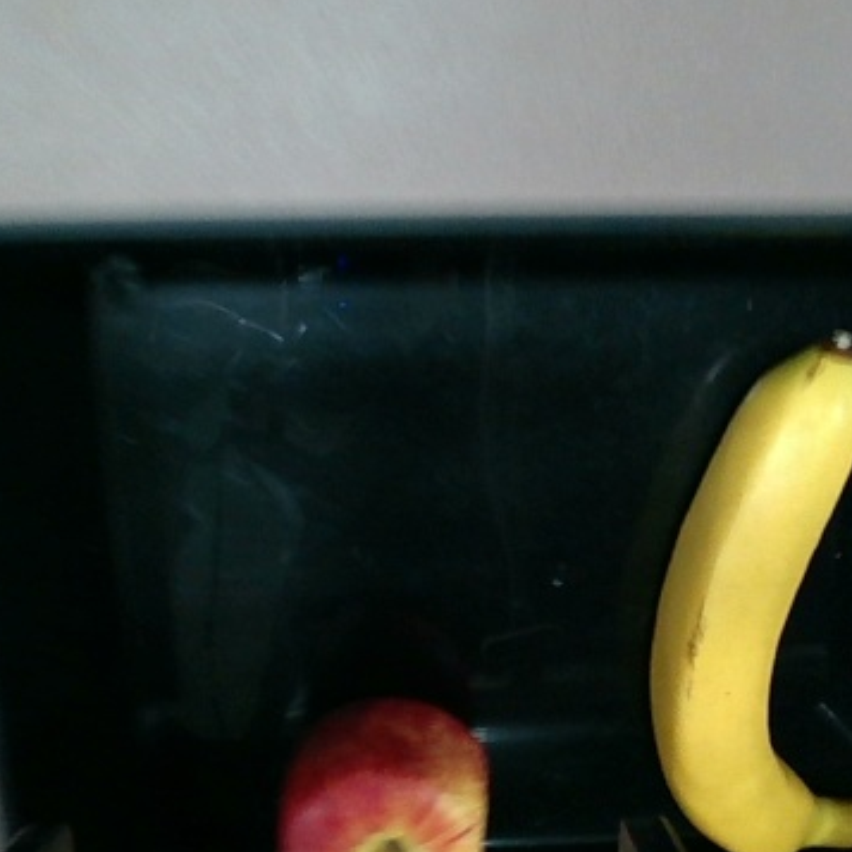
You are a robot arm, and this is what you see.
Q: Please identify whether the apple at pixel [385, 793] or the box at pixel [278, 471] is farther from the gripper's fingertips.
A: The box.
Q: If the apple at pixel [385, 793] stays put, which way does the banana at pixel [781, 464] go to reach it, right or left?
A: Left.
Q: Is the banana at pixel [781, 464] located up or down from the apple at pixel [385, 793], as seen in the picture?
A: Up.
